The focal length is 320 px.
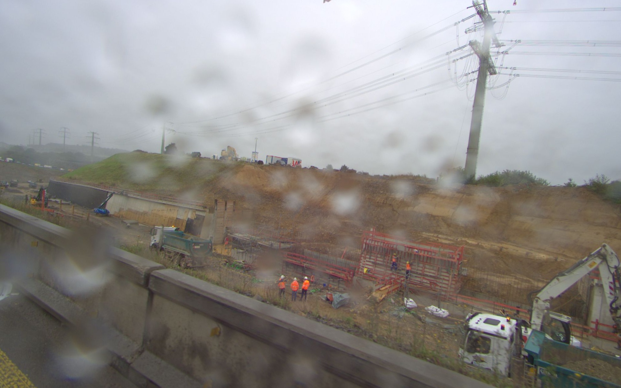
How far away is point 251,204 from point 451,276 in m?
41.6

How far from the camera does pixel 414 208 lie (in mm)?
56868

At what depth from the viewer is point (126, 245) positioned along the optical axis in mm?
42481

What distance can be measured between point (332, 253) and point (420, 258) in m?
14.8

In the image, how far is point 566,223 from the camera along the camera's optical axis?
44.0 meters

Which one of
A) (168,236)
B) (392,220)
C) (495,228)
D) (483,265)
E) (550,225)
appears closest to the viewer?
(168,236)

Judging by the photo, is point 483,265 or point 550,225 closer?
point 483,265

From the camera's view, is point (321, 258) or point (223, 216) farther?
point (223, 216)

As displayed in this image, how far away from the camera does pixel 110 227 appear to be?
56777 millimetres

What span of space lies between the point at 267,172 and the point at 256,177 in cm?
449

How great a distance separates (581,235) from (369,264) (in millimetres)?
28890

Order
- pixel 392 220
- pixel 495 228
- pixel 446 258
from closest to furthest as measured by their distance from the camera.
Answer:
pixel 446 258 < pixel 495 228 < pixel 392 220

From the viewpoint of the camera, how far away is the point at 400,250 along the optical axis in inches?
1310

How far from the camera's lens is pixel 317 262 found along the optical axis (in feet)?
139

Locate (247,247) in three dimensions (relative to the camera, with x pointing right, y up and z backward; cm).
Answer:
(-960, -651, -4779)

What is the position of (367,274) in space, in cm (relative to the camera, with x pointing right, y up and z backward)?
(604, -742, -3442)

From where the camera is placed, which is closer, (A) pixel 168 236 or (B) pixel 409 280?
(B) pixel 409 280

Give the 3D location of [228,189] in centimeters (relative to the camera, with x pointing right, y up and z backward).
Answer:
(-1632, 248, -6245)

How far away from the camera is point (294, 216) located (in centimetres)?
6136

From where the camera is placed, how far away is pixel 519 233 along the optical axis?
4795cm

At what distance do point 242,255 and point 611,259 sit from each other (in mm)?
39127

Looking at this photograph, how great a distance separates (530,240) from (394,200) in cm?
2211

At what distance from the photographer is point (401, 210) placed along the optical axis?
57423 millimetres
